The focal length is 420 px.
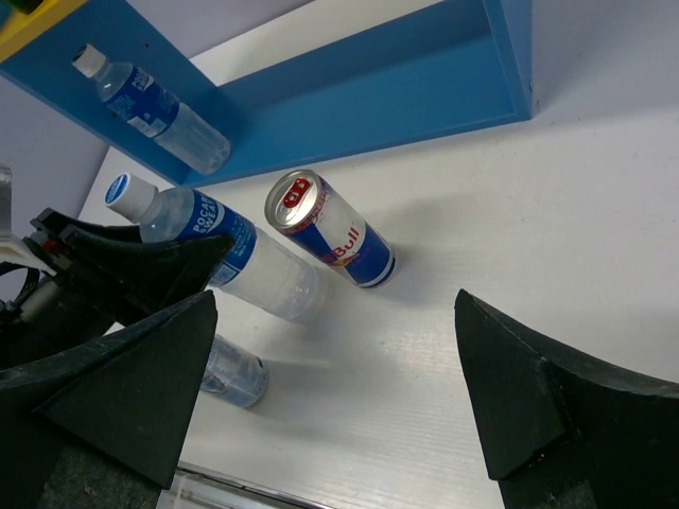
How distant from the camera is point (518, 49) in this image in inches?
13.45

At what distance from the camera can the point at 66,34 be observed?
0.49 meters

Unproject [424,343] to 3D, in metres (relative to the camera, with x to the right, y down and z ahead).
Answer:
(0.065, 0.077, 0.353)

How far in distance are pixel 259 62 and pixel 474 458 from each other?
0.65 metres

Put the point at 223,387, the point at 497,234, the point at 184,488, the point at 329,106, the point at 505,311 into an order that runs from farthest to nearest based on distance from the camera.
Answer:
the point at 329,106 → the point at 184,488 → the point at 223,387 → the point at 497,234 → the point at 505,311

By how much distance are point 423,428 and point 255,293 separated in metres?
0.18

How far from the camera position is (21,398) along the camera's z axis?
6.3 centimetres

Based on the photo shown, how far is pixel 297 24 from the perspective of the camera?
67.2cm

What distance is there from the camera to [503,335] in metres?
0.10

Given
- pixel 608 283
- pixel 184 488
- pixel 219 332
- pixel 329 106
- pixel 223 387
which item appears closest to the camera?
pixel 608 283

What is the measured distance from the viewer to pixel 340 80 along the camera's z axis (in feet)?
1.80

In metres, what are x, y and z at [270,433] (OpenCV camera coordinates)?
(-0.074, 0.172, 0.394)

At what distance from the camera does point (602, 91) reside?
1.193 ft

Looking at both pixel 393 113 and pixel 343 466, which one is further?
pixel 393 113

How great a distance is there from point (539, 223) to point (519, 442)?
288 millimetres

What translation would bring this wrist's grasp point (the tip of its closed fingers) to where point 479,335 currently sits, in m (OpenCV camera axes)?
(0.043, 0.006, -0.028)

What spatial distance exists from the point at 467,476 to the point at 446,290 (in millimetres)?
145

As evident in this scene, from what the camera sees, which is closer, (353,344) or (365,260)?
(365,260)

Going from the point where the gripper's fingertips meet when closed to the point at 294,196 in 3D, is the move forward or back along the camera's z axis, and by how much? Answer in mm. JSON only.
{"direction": "forward", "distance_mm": 162}

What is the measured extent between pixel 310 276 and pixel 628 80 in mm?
332

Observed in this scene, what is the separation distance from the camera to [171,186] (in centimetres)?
67.2

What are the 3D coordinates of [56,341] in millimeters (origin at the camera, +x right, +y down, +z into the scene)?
(-191, 59, 271)

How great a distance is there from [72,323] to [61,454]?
24.4 cm

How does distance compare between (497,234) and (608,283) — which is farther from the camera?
(497,234)

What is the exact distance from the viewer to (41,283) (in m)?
0.28

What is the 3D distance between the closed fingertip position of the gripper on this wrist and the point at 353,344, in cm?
24.8

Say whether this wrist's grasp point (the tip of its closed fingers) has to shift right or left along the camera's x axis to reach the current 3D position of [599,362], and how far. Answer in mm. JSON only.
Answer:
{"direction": "right", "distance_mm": 58}
